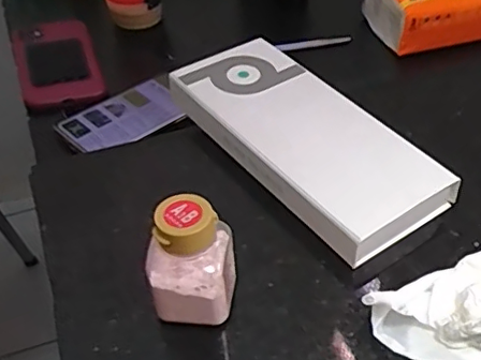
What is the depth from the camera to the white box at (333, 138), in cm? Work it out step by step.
Edges: (218, 53), (413, 230)
Physical size parallel to the image plane ≈ 18.9 cm
Size in pixels = sqrt((413 - 218)^2 + (230 - 53)^2) = 263 px
Focal length ≈ 600 px
Distance = focal length * physical size / size in pixels = 600 * 18.9 / 263 = 43.1 cm
